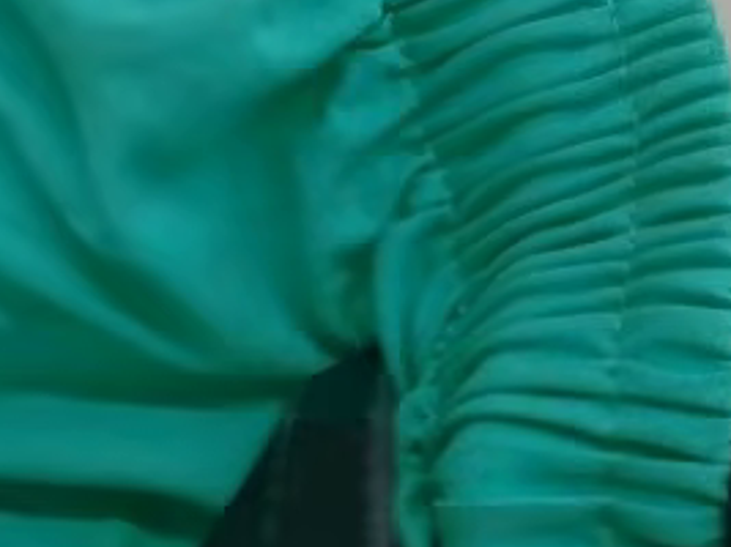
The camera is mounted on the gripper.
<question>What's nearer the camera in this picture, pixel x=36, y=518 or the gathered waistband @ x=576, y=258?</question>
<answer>Looks like the gathered waistband @ x=576, y=258.</answer>
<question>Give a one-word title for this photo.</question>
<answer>Fabric</answer>
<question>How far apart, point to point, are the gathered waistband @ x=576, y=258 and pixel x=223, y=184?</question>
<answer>It's about 3.0 cm.</answer>
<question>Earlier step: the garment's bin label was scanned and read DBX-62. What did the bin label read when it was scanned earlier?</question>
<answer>It read DBX-62.</answer>
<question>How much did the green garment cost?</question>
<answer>Can't tell from the photo.</answer>
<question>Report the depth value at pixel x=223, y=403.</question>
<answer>Maybe 9.5 cm.</answer>
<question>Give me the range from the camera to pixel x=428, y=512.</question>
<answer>Estimated at 7.3 cm.</answer>
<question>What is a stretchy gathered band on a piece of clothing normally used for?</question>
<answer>It keeps the clothing snug and in place on the body.</answer>
